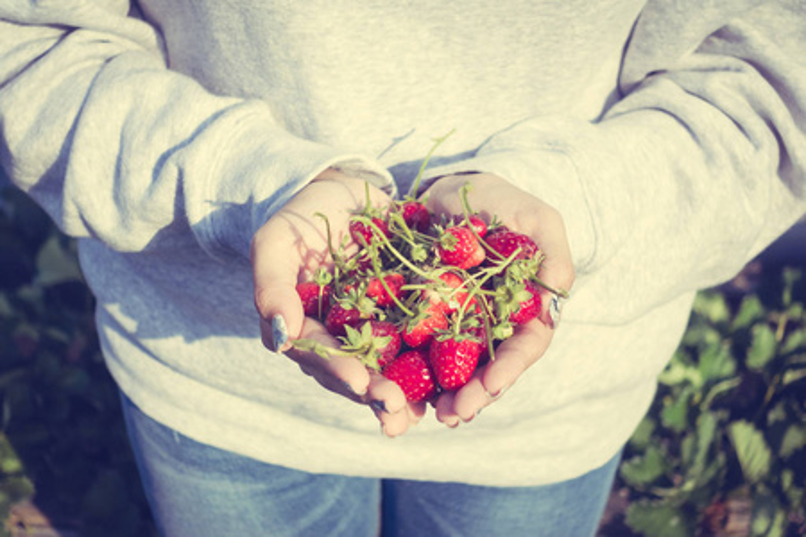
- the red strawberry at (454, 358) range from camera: 55.2 cm
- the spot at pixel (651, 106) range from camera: 66.8 cm
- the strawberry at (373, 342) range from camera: 55.1 cm
